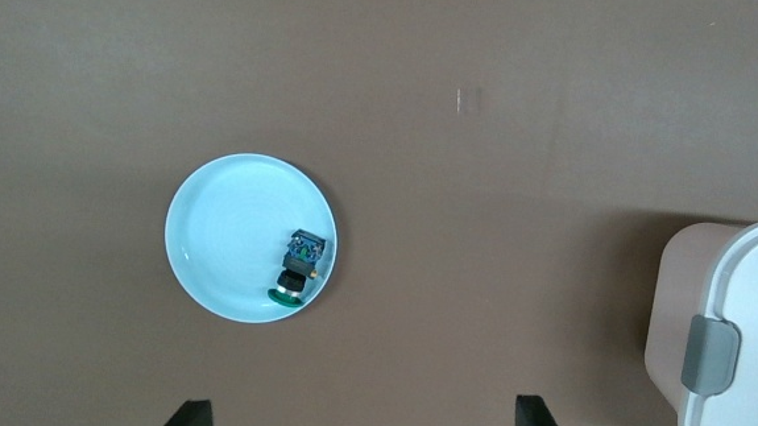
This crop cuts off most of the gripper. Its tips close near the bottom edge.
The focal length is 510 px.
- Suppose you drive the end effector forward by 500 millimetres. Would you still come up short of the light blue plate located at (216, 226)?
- Nope.
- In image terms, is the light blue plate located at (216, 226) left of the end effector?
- Yep.
